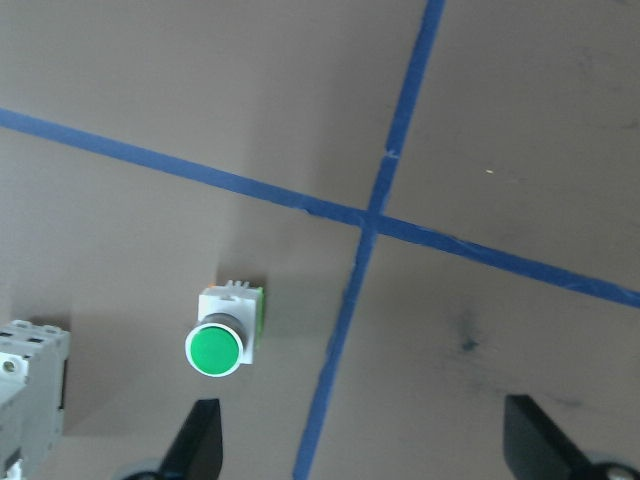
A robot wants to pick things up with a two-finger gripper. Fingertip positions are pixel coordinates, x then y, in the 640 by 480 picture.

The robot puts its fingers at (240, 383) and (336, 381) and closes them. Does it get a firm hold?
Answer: No

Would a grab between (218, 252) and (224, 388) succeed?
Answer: Yes

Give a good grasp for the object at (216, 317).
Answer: [[179, 320], [277, 323]]

